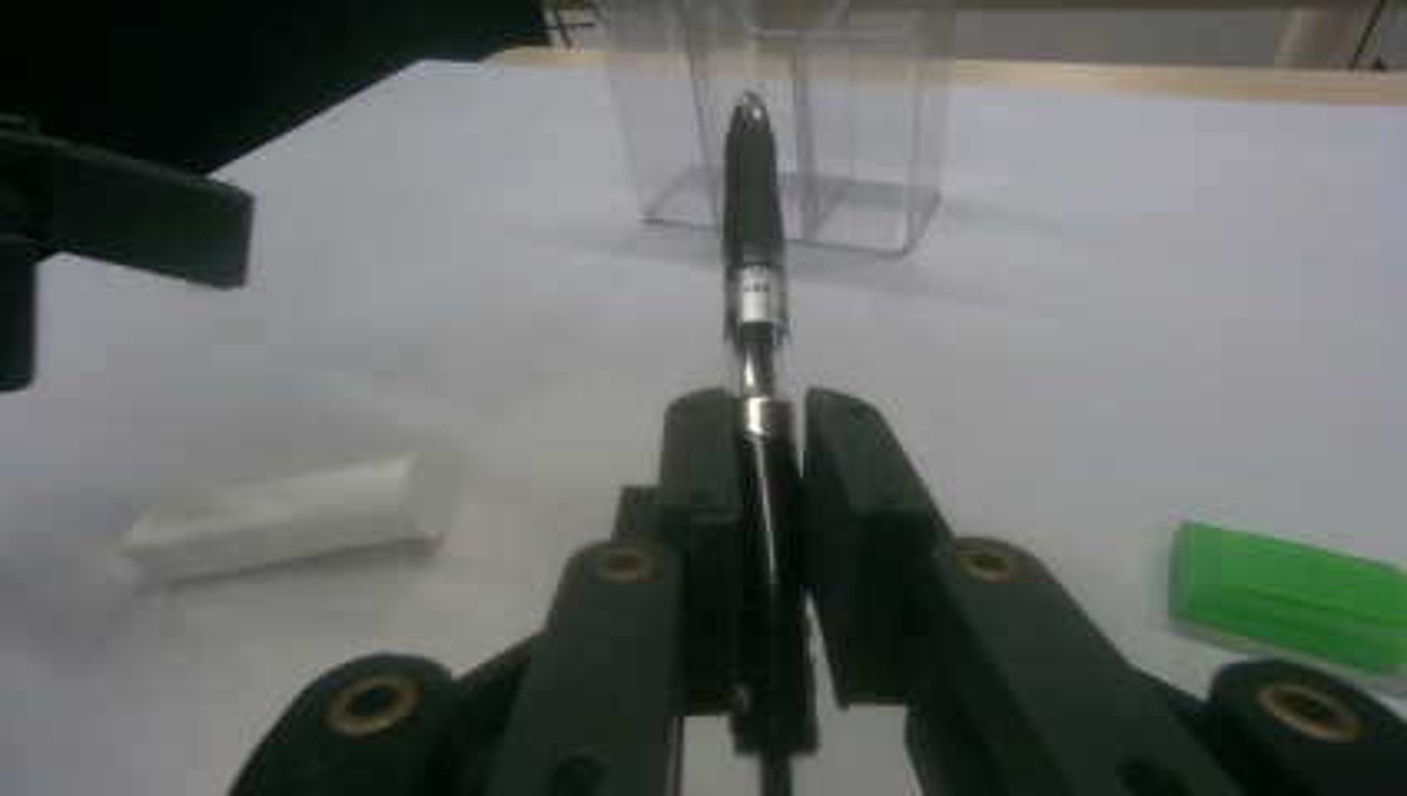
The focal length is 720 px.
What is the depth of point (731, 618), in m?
0.075
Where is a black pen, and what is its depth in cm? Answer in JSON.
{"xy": [748, 184], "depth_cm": 13.5}
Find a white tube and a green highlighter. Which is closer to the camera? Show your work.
White tube: pixel (290, 515), depth ≈ 20.7 cm
Green highlighter: pixel (1295, 598), depth ≈ 15.3 cm
Comparison: 15.3 < 20.7
Closer to the camera: green highlighter
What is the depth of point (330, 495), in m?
0.207
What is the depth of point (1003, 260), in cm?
27.9
